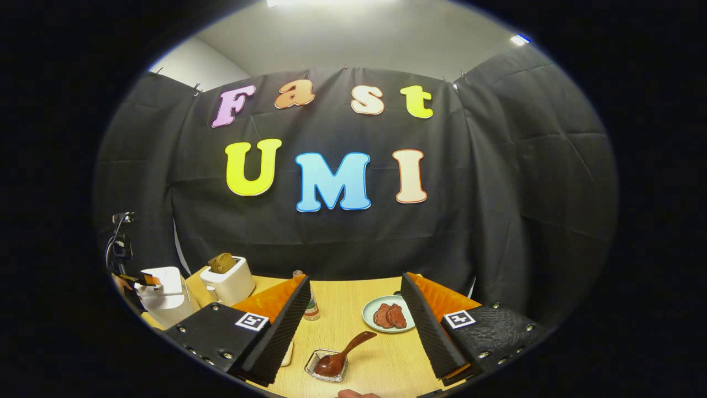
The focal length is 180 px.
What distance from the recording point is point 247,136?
2.468 ft

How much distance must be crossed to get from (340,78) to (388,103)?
331mm

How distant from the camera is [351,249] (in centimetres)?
80.4

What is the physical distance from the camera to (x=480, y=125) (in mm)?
712

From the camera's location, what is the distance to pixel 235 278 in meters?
0.474

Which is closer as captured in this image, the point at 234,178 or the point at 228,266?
the point at 228,266

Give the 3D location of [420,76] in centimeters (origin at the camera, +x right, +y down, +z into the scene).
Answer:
(41.7, -91.9, 81.1)

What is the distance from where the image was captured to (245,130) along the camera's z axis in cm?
74.6

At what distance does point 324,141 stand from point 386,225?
532 millimetres

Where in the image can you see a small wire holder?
[317, 373]

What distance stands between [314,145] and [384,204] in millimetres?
456

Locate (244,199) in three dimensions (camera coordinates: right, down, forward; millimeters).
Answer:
(-553, -18, 766)

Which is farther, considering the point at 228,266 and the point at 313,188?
the point at 313,188

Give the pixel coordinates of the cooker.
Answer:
(164, 299)

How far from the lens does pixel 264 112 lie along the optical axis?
75.7 cm

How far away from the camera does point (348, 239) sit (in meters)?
0.803

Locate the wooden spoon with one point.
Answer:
(342, 354)

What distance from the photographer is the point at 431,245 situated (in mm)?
817

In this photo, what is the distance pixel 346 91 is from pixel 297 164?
1.738 ft
